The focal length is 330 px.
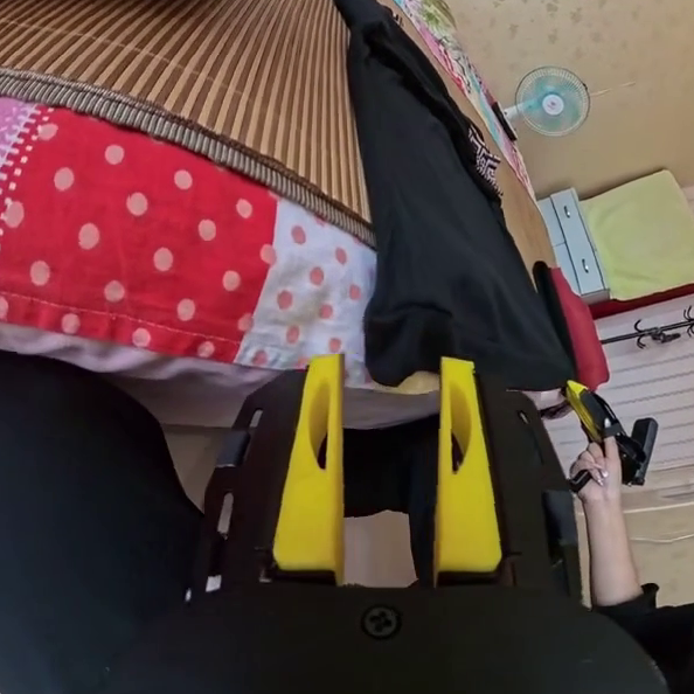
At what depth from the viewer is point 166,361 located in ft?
0.498

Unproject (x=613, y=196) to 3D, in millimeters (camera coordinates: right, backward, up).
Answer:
(2079, -1929, 1263)

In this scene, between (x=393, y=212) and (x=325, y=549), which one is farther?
(x=393, y=212)

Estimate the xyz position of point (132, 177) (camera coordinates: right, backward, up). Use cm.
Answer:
(-9.0, -11.2, 7.0)

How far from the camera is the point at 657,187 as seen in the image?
168.0 cm

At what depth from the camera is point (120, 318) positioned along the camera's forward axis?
12.5 centimetres

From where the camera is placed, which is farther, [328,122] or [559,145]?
[559,145]

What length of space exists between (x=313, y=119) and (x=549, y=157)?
2.485m

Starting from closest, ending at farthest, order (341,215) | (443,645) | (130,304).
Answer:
(443,645) → (130,304) → (341,215)

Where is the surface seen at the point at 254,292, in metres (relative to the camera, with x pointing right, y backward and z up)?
(-0.046, -0.161, 0.027)

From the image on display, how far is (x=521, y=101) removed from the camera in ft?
4.294

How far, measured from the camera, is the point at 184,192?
5.06 inches

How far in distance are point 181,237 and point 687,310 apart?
3.133m

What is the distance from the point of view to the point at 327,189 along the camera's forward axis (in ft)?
0.641

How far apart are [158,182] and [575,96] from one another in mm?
1973

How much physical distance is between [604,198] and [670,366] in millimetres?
1473

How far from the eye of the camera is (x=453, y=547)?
59 mm

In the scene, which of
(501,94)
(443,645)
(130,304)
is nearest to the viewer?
(443,645)

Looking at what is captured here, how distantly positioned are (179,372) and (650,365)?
9.966ft

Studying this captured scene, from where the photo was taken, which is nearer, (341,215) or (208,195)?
(208,195)

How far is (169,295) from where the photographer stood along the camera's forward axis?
0.134 m

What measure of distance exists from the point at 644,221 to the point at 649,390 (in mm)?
1369

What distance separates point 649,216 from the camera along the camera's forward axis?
5.705ft
